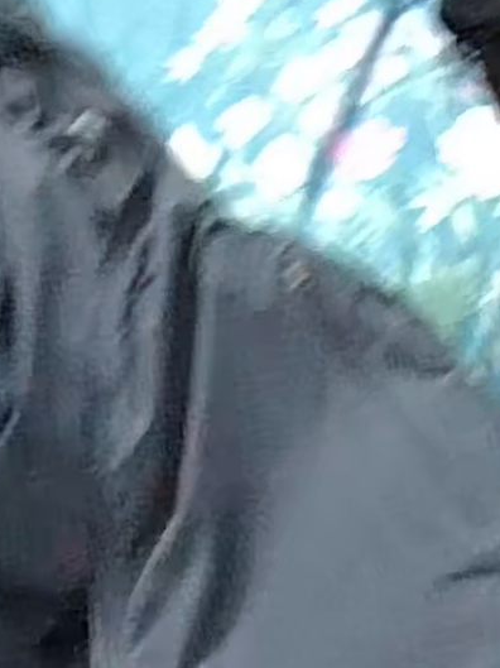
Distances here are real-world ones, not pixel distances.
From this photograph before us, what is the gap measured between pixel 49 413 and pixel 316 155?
0.225 metres

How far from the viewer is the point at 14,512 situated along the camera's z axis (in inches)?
19.68

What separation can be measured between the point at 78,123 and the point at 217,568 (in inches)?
12.15

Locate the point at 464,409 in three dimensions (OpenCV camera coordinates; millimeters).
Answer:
(107, 37, 504)

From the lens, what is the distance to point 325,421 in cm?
50.2

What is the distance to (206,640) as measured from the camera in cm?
47.6

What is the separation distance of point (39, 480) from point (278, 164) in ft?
0.780

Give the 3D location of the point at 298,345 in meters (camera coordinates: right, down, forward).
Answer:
(0.025, 0.005, 0.517)

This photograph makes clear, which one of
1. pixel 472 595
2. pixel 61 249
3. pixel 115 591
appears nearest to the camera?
pixel 472 595

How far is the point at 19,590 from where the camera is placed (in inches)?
19.62

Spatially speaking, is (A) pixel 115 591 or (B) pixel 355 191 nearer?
(A) pixel 115 591

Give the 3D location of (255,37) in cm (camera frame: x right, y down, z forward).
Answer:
(0.4, -21.1, 69.5)

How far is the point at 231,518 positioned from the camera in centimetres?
49.2

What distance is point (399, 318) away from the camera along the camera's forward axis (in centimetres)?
51.9

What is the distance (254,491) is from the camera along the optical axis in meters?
0.495

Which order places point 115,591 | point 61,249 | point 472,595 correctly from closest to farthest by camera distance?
point 472,595, point 115,591, point 61,249

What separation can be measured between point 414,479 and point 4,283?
233 mm

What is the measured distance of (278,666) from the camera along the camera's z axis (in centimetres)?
46.4

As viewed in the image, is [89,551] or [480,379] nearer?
[89,551]

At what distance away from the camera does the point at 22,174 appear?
22.35 inches

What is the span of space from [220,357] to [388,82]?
0.240 meters

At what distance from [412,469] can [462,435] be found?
0.032 metres

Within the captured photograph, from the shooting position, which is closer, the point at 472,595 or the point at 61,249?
the point at 472,595
